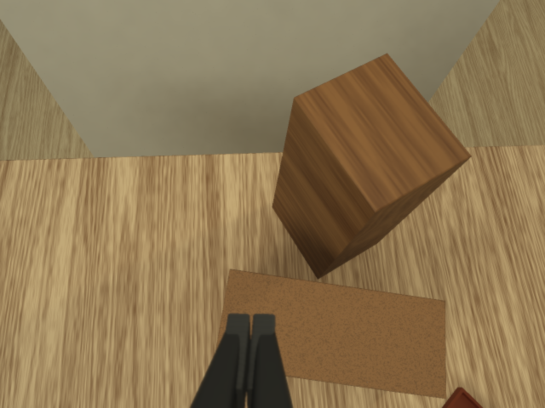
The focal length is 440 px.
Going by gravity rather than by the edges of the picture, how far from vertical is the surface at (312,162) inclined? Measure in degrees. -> 0
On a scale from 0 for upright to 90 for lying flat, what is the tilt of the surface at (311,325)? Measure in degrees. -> 90
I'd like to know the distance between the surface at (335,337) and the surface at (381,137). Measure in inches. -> 6.1
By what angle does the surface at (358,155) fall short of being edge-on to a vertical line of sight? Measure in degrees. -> 90
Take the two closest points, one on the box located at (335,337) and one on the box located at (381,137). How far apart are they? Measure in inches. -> 1.2
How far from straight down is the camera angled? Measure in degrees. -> 21
